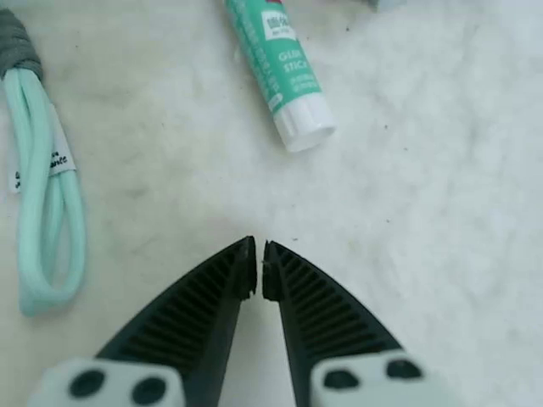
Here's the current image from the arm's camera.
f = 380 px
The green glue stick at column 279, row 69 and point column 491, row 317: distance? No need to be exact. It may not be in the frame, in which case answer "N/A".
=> 130 mm
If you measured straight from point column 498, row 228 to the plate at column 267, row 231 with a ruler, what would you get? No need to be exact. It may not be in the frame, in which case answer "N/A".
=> N/A
